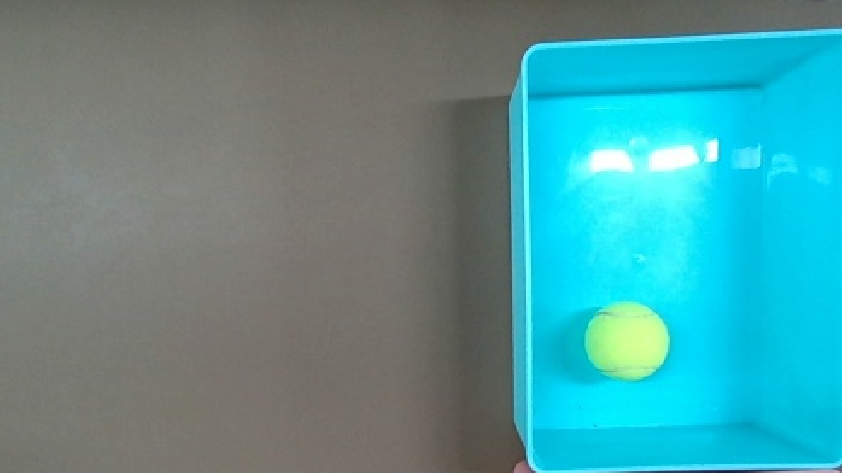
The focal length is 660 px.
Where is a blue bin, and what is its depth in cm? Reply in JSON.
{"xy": [684, 166], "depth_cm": 57.5}
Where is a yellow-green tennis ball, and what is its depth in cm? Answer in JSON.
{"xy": [627, 340], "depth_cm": 52.8}
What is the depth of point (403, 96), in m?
0.583
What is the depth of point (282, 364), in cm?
60.7
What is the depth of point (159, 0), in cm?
58.5
